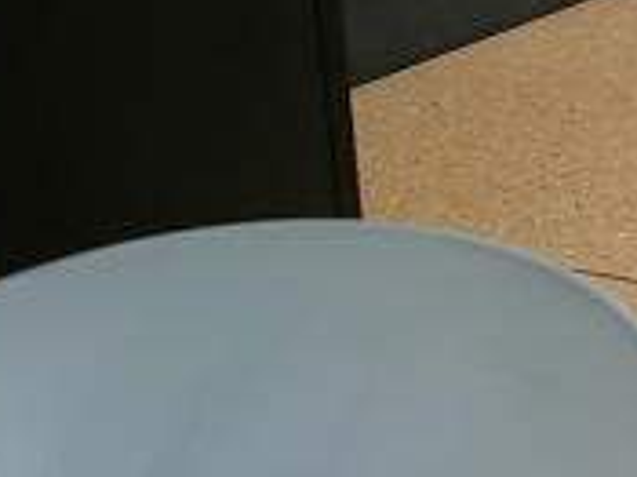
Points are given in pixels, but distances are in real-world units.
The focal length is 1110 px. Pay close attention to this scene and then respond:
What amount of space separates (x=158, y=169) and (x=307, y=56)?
1.20 inches

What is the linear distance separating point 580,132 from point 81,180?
36.3cm

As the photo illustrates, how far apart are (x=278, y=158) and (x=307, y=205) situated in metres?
0.010

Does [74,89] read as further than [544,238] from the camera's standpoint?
No

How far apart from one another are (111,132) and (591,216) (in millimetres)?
283

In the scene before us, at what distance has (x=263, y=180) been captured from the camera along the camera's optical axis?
0.163 meters

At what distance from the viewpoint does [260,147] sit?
0.528ft

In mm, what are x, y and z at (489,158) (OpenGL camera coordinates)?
(70, 33, -457)

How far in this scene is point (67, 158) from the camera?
139mm

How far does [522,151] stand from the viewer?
1.509 feet

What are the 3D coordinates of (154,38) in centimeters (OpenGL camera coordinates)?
(-2.1, 2.5, -14.4)

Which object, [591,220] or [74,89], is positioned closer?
[74,89]

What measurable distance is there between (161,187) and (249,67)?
0.021 meters

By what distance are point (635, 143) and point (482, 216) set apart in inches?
3.68

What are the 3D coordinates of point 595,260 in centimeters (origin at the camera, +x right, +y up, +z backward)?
(9.2, -0.7, -36.6)

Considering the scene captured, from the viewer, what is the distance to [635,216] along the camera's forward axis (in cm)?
39.3

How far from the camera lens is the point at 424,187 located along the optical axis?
43.5cm

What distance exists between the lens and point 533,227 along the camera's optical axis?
1.288 feet

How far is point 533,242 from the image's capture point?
38.2 centimetres

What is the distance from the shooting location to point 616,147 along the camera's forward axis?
0.455 metres
